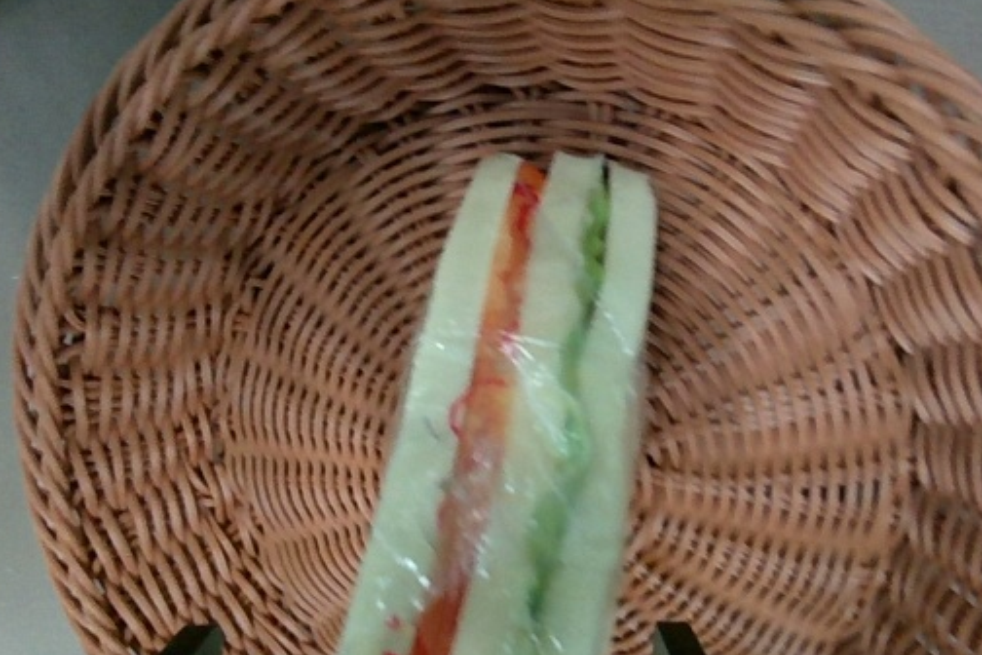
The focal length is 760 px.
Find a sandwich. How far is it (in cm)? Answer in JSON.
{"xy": [519, 478], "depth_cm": 14.1}
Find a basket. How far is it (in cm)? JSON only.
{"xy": [848, 244], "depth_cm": 18.9}
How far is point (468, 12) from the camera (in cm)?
18.1
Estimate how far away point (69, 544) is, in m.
0.22
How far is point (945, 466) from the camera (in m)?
0.19
